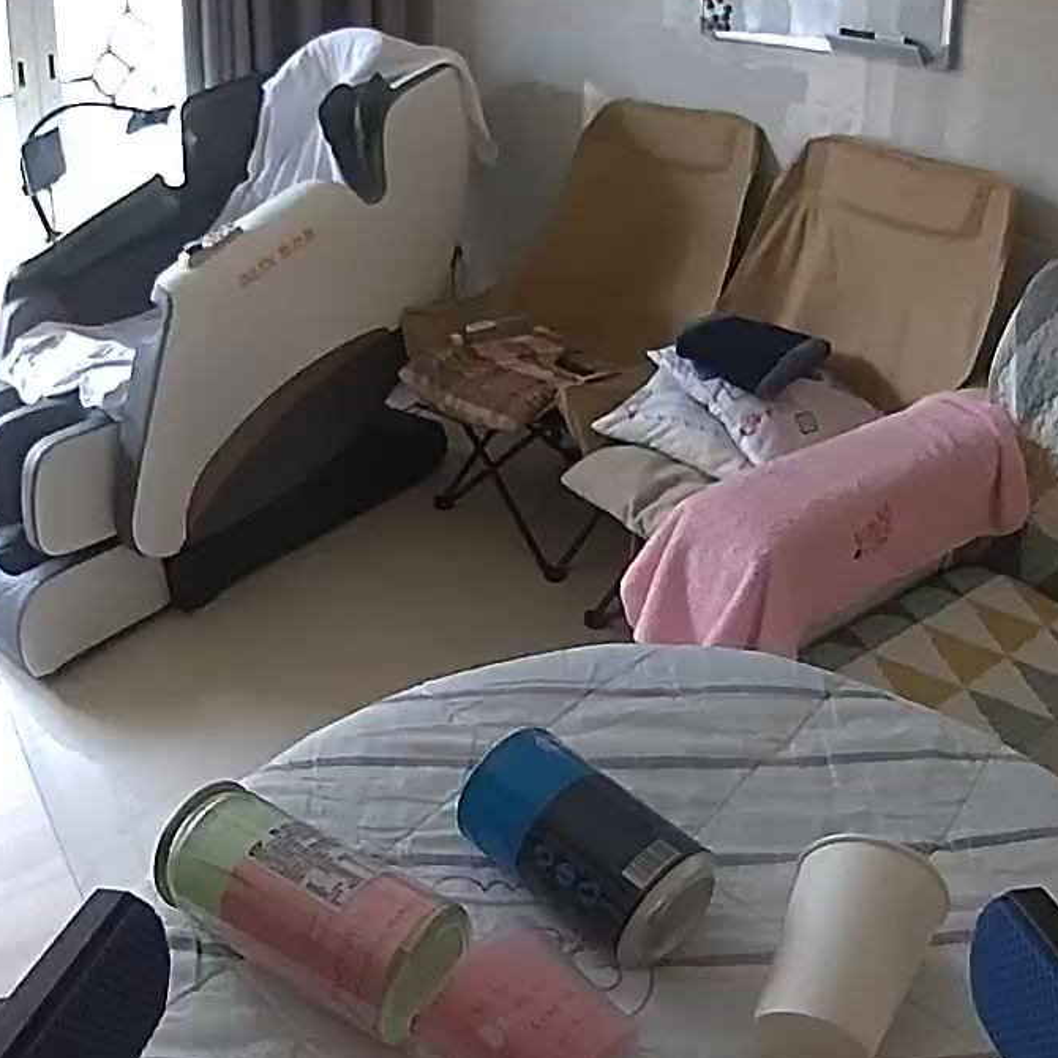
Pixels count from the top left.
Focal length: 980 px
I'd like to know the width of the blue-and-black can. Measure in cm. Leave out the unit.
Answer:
6.1
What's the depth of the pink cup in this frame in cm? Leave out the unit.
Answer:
34.2
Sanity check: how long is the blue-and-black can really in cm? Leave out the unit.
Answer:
12.3
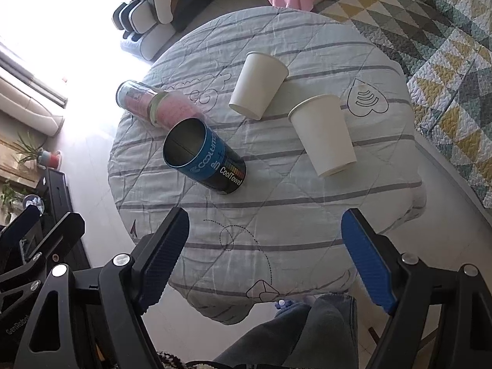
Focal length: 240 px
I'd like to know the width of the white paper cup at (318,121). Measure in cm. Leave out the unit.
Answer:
5.8
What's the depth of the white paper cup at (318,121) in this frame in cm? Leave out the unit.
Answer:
28.1
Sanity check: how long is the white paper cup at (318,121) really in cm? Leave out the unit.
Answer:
9.3
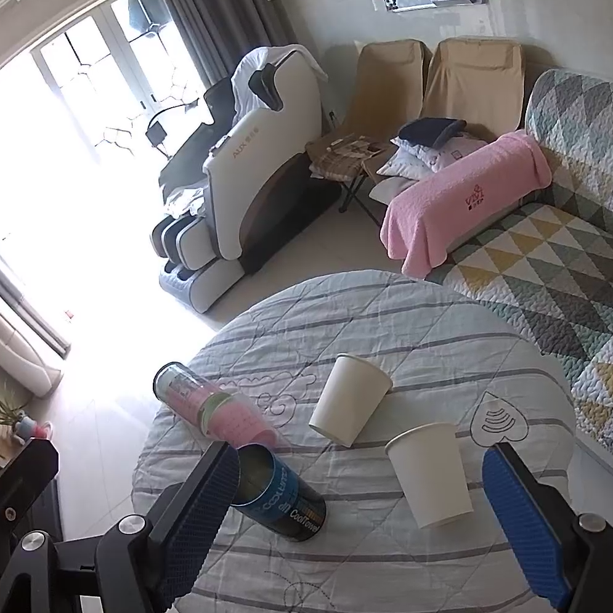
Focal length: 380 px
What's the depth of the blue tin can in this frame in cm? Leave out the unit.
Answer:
30.6
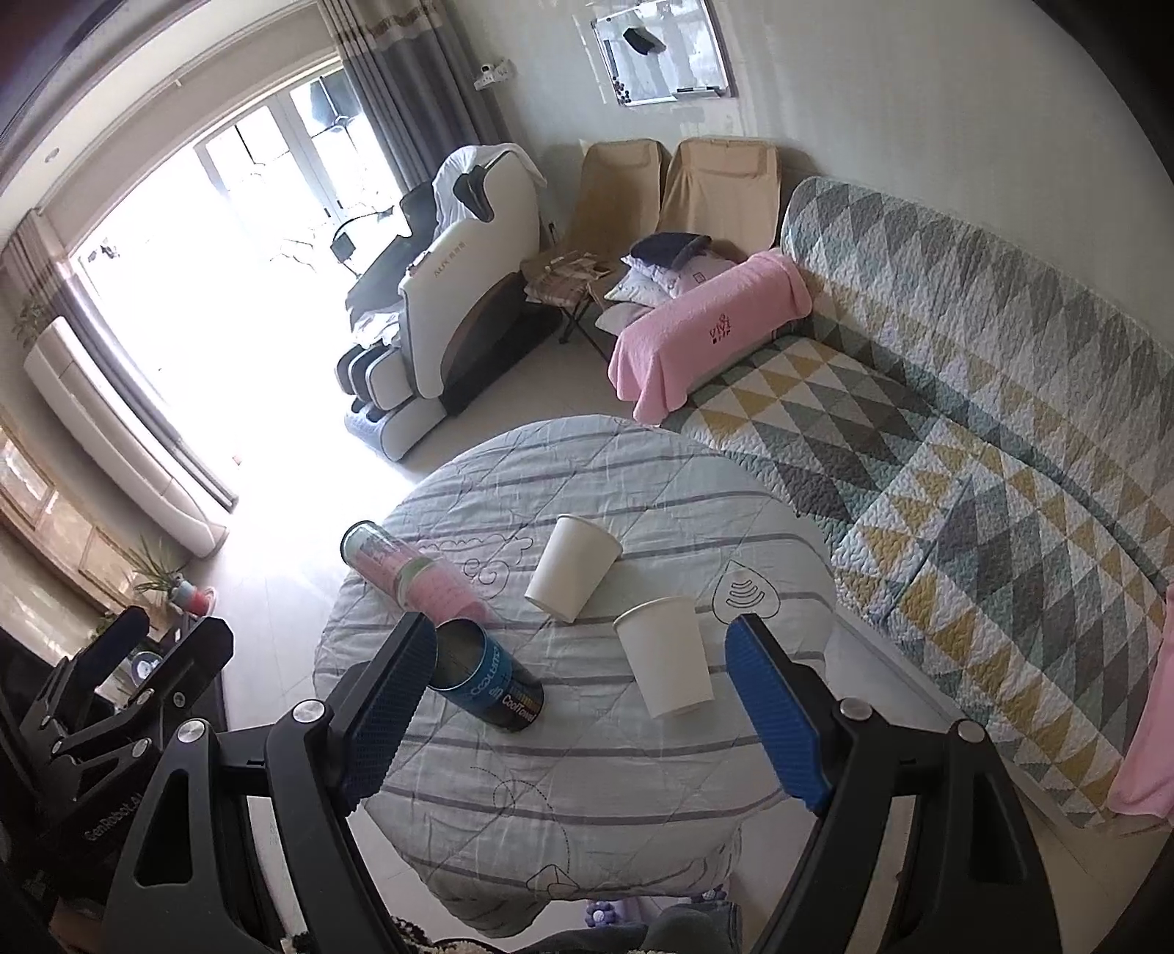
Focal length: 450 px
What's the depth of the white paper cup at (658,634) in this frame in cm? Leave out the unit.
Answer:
34.2
